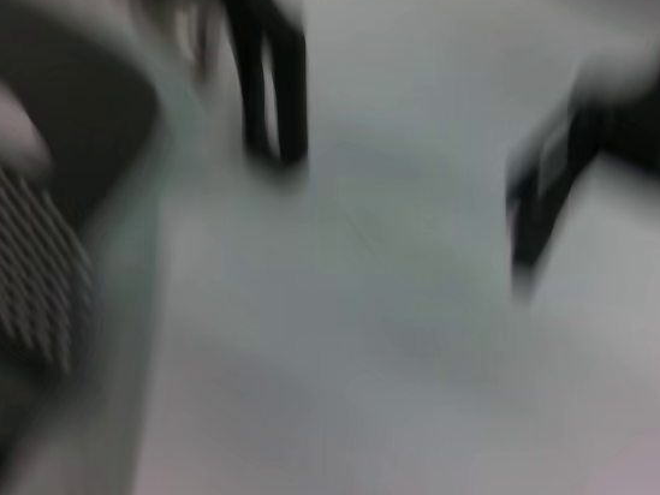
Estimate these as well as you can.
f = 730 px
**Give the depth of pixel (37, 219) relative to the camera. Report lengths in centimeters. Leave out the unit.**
27.1

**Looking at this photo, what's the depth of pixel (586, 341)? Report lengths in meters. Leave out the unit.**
0.436

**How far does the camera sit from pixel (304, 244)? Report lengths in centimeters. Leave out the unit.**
43.3

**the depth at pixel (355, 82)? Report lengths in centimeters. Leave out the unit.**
54.4

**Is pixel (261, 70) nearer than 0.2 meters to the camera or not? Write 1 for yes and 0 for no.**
0

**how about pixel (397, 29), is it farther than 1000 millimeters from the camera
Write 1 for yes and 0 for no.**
0

